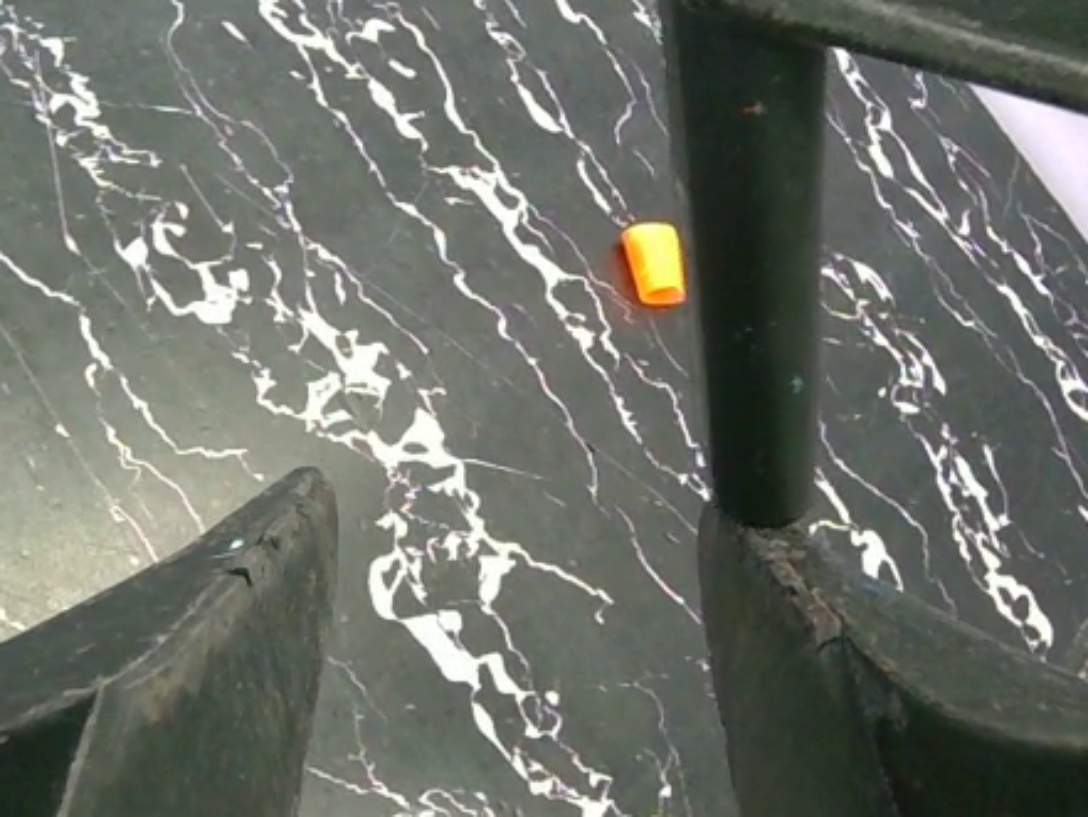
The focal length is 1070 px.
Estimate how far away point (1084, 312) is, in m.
0.634
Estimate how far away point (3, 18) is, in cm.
35.7
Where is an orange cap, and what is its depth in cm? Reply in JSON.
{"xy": [647, 238], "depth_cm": 45.1}
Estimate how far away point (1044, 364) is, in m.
0.589
